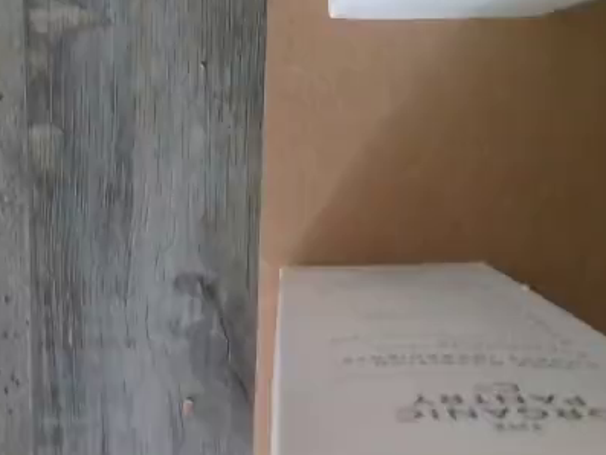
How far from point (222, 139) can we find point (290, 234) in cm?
8.2

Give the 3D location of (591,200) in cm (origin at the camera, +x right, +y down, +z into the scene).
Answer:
(9.0, -0.8, 29.3)

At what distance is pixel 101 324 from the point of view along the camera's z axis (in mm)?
370

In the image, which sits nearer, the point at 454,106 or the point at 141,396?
the point at 454,106

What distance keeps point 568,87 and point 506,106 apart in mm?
19

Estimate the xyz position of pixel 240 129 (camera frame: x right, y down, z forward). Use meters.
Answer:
(-0.025, -0.039, 0.363)

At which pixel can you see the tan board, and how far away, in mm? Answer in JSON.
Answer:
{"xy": [448, 145], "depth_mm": 291}

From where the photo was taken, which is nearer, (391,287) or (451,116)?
(391,287)

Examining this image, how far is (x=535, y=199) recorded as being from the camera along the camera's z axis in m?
0.29

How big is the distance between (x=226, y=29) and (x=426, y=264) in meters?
0.13

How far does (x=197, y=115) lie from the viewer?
14.22 inches

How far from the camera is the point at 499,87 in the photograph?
28.9 cm

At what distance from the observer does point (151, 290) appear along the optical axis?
370 millimetres

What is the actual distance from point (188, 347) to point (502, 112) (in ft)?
0.53

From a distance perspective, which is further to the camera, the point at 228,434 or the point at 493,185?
the point at 228,434

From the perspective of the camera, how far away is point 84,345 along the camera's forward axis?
0.37m

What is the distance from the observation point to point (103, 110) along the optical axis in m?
0.36

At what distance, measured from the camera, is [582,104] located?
289 mm
